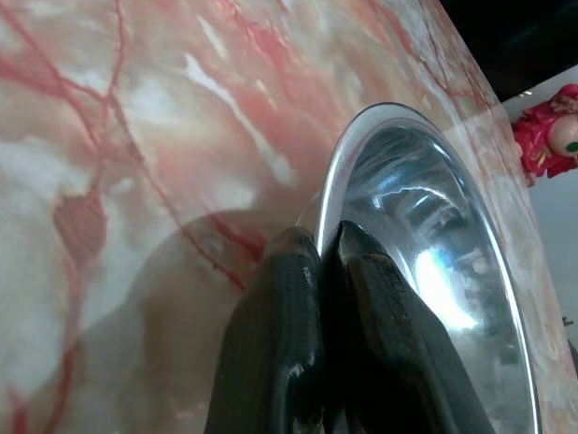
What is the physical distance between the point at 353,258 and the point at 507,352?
6.14 inches

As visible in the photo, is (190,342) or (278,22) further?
(278,22)

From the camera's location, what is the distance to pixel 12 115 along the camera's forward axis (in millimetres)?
107

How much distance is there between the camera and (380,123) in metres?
0.134

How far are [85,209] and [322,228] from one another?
7.2 centimetres

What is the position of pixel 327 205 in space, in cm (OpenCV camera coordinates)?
(0.9, -0.3, 9.4)

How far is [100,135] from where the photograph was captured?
0.406 ft

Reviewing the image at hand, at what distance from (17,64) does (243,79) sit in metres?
0.099

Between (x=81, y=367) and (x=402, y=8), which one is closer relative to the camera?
(x=81, y=367)

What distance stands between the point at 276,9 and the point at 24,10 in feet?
0.508

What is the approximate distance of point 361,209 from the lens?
0.175m

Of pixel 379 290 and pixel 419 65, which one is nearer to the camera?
pixel 379 290

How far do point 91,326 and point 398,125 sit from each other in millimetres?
122

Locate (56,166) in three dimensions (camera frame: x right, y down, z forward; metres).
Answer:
(-0.068, -0.015, 0.110)

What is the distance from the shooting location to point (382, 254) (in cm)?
8.0

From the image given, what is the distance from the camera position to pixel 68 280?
0.331 feet

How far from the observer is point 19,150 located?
0.104m

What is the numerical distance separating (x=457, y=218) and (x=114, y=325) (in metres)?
0.164

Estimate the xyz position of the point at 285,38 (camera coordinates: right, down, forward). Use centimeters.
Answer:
(-0.2, -11.0, 23.3)

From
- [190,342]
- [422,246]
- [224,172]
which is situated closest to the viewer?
[190,342]

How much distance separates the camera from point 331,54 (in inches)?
10.76

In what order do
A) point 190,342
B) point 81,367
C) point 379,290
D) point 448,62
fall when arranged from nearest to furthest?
point 379,290 → point 81,367 → point 190,342 → point 448,62

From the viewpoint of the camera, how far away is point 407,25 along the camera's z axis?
0.452 metres
